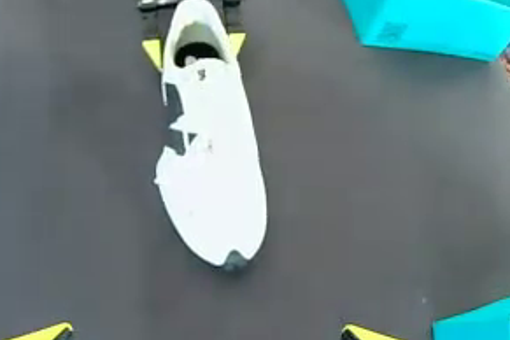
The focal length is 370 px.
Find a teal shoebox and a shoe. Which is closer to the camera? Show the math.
Teal shoebox: at (403, 13), depth ≈ 42.2 cm
Shoe: at (209, 169), depth ≈ 35.2 cm
Depths: 35.2 < 42.2
Answer: shoe
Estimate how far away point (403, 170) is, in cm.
43.3
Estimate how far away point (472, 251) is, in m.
0.399
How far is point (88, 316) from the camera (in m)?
0.372
